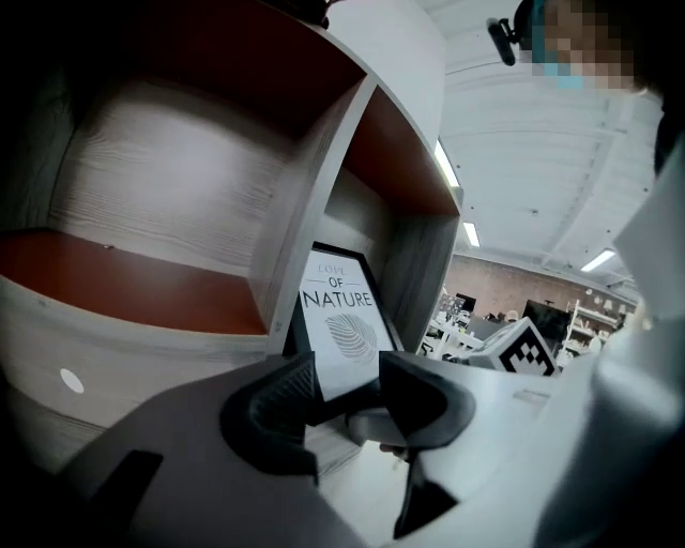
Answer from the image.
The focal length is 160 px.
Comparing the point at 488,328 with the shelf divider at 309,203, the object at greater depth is the point at 488,328.
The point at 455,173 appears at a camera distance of 1442 mm.
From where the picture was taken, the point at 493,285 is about 3562 mm away.
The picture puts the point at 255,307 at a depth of 116 mm.
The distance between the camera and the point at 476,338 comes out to 1582 mm.
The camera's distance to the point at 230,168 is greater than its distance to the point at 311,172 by 51 mm.
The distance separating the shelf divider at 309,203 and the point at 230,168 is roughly 149 mm.
